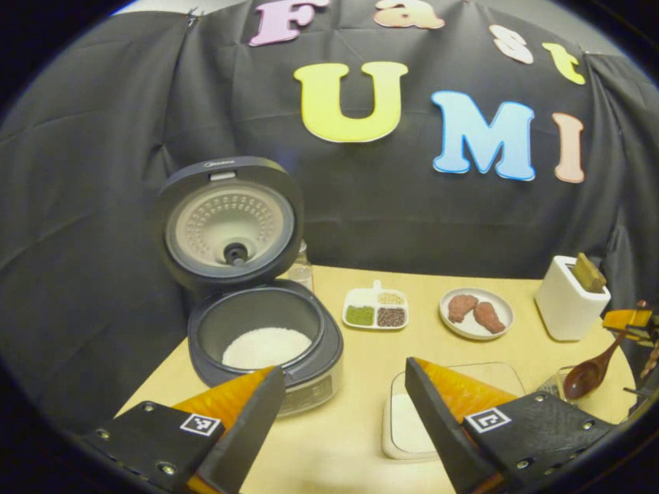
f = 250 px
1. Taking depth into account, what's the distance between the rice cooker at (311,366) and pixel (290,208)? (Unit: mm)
About 271 mm.
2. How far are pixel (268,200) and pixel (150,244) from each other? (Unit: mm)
About 654 mm.
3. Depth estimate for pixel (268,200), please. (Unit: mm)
About 374 mm.
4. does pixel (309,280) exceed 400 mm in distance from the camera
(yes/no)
Yes.
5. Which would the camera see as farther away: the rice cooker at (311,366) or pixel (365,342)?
Pixel (365,342).
